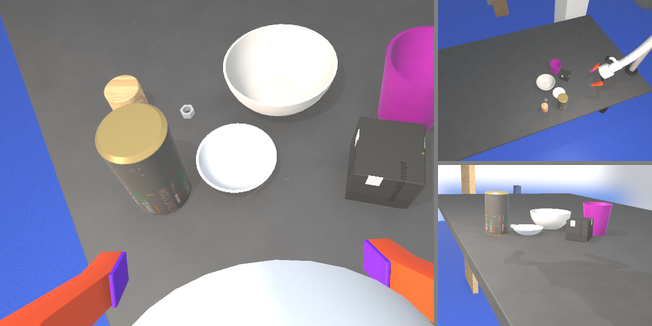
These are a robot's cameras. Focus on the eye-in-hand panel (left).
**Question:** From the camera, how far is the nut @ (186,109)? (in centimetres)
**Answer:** 47.5

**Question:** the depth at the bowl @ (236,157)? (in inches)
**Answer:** 16.8

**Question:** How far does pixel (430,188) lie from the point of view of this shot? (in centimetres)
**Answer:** 38.2

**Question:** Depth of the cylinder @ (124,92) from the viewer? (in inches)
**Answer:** 16.8

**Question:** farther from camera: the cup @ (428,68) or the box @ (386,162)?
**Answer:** cup

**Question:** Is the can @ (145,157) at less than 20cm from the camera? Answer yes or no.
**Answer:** no

